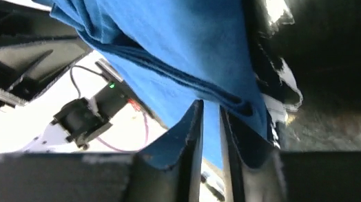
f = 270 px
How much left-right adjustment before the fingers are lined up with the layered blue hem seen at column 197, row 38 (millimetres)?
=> Left by 5 millimetres
